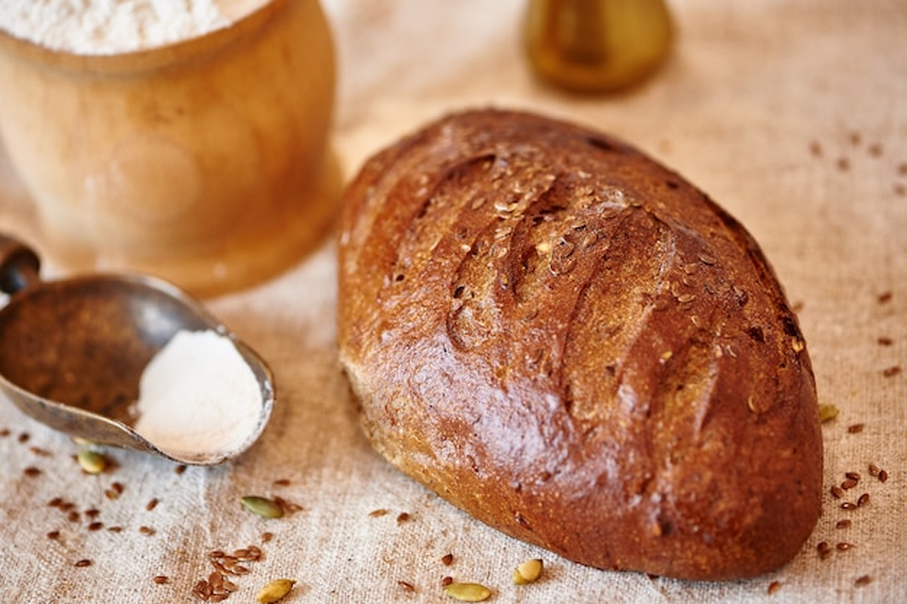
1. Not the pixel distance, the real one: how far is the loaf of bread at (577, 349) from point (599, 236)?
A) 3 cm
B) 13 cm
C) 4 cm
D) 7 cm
C)
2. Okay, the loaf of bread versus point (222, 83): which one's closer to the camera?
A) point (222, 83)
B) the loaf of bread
B)
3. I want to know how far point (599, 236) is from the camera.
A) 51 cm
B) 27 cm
A)
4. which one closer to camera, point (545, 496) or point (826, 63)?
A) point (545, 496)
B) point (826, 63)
A)
